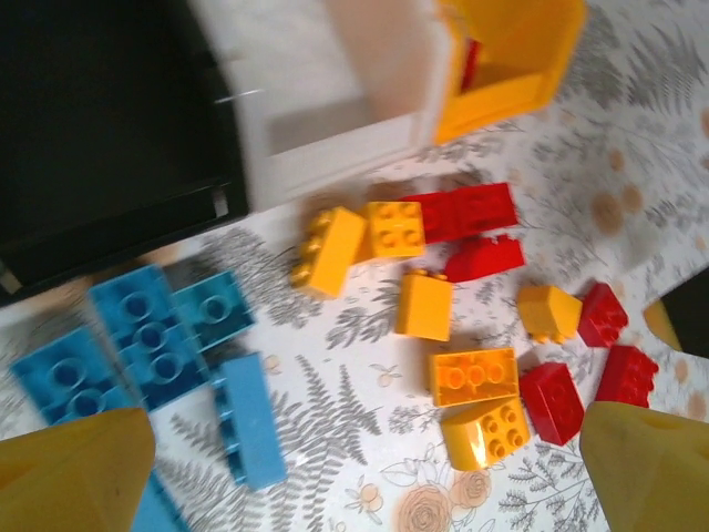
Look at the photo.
The hand is nearer to either the blue brick seen at (213,305) or the orange plastic brick seen at (463,377), and that one is the blue brick.
